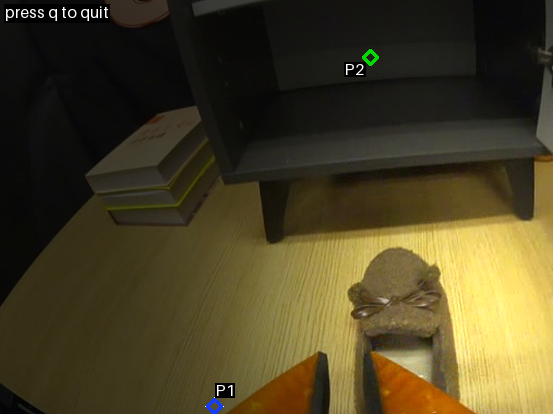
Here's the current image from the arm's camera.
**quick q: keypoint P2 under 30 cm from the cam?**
No

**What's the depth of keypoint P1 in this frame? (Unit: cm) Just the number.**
25.0

